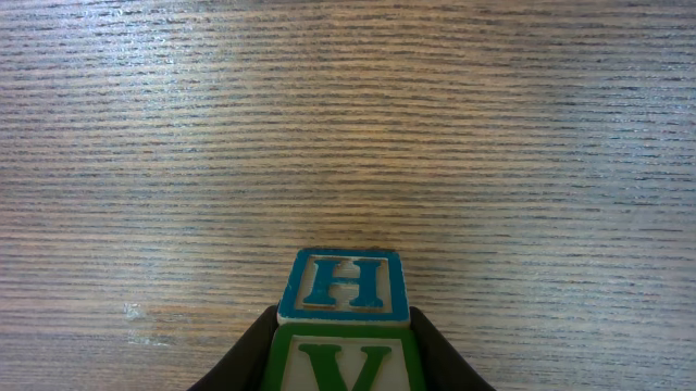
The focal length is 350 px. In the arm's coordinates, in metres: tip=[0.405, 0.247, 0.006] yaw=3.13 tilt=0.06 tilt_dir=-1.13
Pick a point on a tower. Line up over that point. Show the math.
Tower: at (344, 298)
Going straight down, the gripper lands at: (345, 287)
Offset right in the image ≈ 0.000 m
Offset up in the image ≈ 0.014 m, ignoring height (the point only appears below the landing spot because of the viewpoint)
Image right, in the arm's axes = (cos(yaw), sin(yaw)) = (cos(3.13), sin(3.13)) = (-1.000, 0.012)
Image up, in the arm's axes = (-sin(yaw), cos(yaw)) = (-0.012, -1.000)
Move = offset right × image right + offset up × image up = 0.000 × (-1.000, 0.012) + 0.014 × (-0.012, -1.000) = (0.000, -0.014) m
Target = tip + move = (0.405, 0.247) + (0.000, -0.014) = (0.405, 0.233) m
Distance to move = √(0.000² + (-0.014)²) = 0.014 m
Lined up before the move (within 0.02 m)? 0.014 < 0.02, so yes
